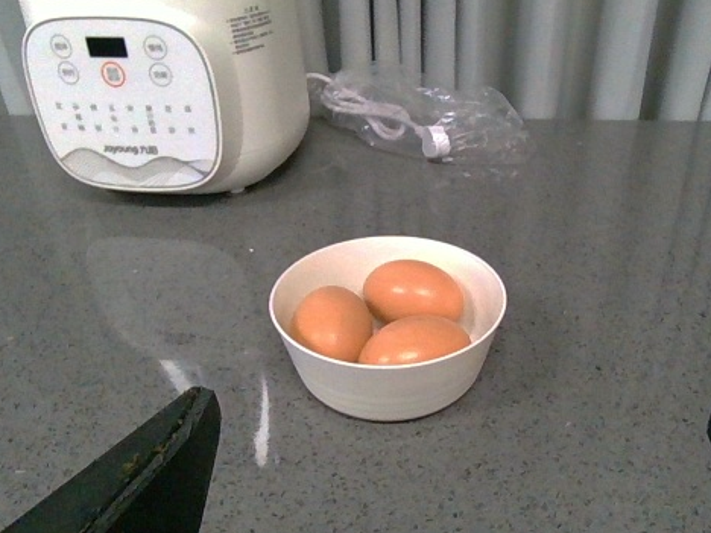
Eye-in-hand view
Align with the white bowl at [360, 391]: left or right?
left
Is the gap between the fingertips and the white kitchen appliance smaller than 24in? (Y/N)
Y.
From fingertips to the egg at [418, 337], what's the distance? Measure in inches.
7.1
From this vantage point, how far off is the white bowl? Measure in inches.
10.8
